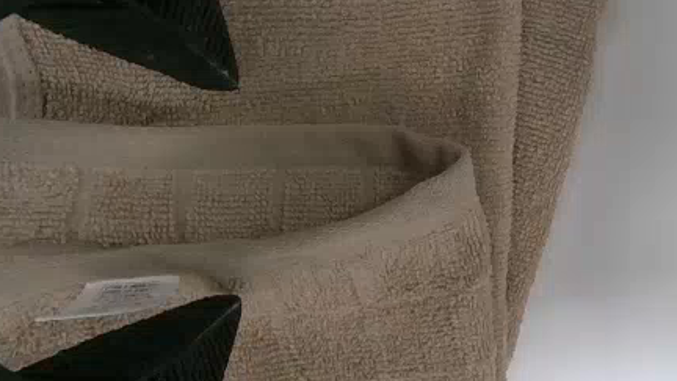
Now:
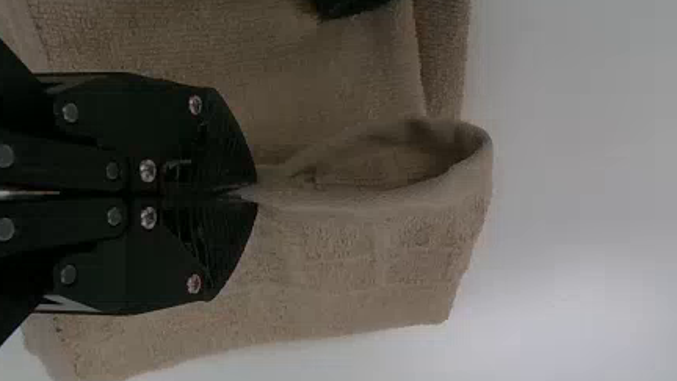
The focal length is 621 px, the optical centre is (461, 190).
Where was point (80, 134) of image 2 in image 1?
moved
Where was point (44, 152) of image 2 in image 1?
on the gripper
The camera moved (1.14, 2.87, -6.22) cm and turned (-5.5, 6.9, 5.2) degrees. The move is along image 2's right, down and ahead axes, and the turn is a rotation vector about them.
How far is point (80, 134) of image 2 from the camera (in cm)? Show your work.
Same point in image 1: it moved, so can't triangulate
Estimated depth ≈ 12.7 cm
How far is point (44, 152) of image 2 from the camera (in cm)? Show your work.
Same point in image 1: it moves with the camera, so can't triangulate
Estimated depth ≈ 11.6 cm
